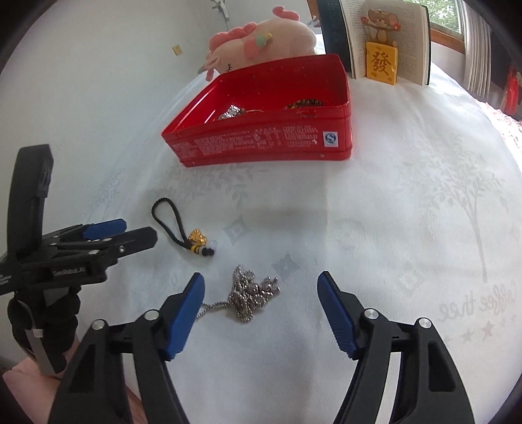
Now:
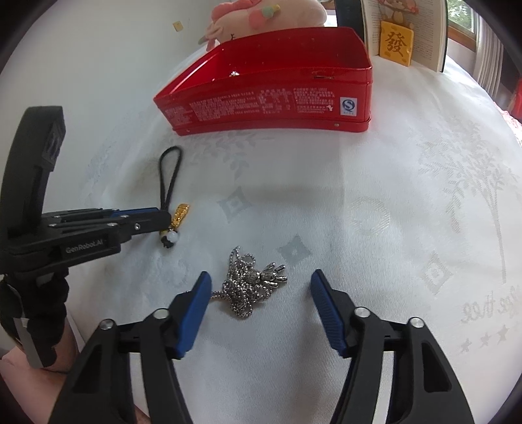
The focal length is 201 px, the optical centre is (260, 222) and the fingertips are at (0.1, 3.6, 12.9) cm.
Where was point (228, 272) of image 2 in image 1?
[233, 285]
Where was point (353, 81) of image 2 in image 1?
[332, 117]
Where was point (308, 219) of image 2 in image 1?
[297, 239]
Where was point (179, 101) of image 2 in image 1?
[185, 137]
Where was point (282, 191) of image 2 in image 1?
[275, 217]
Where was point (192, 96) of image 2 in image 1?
[196, 134]
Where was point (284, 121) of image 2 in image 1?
[276, 154]
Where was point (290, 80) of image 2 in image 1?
[279, 119]
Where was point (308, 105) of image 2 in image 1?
[296, 140]
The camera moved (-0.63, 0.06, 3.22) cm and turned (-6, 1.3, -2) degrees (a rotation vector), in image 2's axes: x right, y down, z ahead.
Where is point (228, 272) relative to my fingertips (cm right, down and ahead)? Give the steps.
Match in image 1: (233, 285)
Lens distortion: too large to triangulate
Depth by eye ≈ 14.0 cm
Right of the camera = (x − centre x) × depth ÷ focal length = (228 − 260) × 14.0 ÷ 201 = -2.2 cm
Down from the camera = (y − centre y) × depth ÷ focal length = (272 − 222) × 14.0 ÷ 201 = 3.5 cm
From the fingertips = (right, down, depth) − fingertips = (-2.2, 3.5, 14.0) − (0.1, 3.6, 12.9) = (-2.3, -0.1, 1.1) cm
Would the fingertips close on that exact spot? maybe
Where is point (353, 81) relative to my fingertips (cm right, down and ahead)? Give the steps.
Match in image 1: (332, 117)
Lens distortion: too large to triangulate
Depth by eye ≈ 11.8 cm
Right of the camera ≈ 7.5 cm
Down from the camera ≈ -11.3 cm
From the fingertips = (right, down, depth) − fingertips = (7.5, -11.3, 11.8) − (0.1, 3.6, 12.9) = (7.4, -14.9, -1.1) cm
Would the fingertips close on that exact spot? no
